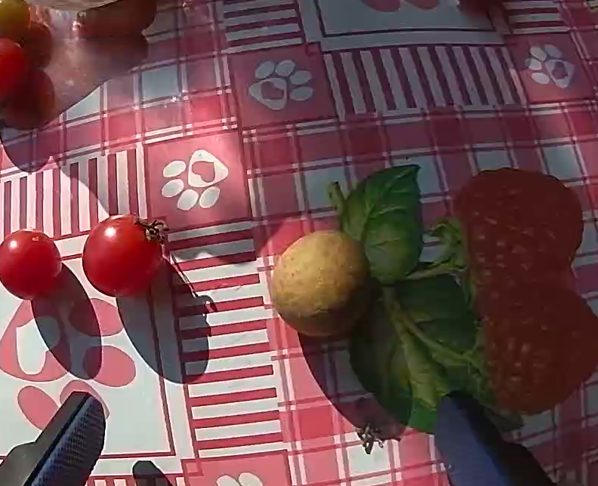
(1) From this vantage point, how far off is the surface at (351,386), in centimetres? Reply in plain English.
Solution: From where the picture was taken, the surface at (351,386) is about 12.7cm away.
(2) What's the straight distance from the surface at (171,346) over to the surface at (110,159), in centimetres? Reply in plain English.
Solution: The real-world distance between the surface at (171,346) and the surface at (110,159) is approximately 6.2cm.
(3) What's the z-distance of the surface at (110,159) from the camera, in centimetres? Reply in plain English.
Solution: The z-distance from the camera to the surface at (110,159) is 13.9cm.
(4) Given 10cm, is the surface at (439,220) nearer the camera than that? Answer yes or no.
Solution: No.
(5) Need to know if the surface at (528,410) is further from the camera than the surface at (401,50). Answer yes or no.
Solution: No.
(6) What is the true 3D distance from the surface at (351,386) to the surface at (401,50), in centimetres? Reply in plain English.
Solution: The surface at (351,386) and the surface at (401,50) sit about 11.0cm from each other.
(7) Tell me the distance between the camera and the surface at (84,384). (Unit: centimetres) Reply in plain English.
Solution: From where the picture was taken, the surface at (84,384) is about 12.6cm away.
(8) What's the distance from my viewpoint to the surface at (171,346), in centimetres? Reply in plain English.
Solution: The depth of the surface at (171,346) is 12.8cm.
